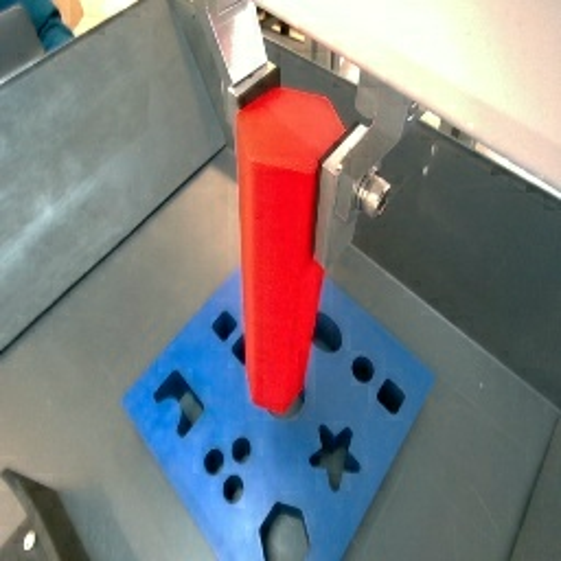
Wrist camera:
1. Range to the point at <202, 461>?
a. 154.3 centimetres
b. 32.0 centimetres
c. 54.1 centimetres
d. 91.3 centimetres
b
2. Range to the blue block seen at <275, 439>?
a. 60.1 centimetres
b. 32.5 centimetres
b
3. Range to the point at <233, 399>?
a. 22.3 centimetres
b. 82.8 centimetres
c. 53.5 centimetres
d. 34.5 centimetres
d
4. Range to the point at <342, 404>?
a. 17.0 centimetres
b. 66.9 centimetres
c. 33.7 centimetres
c
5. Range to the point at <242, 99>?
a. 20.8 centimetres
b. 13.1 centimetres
b
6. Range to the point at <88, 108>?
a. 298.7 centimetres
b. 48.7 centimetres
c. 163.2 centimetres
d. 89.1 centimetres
b
